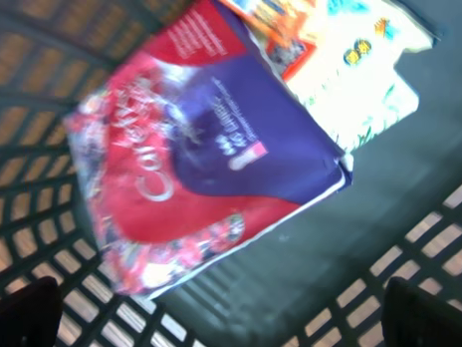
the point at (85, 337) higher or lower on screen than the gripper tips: lower
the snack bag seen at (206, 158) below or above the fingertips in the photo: above
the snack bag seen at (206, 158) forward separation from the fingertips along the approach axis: 7 centimeters
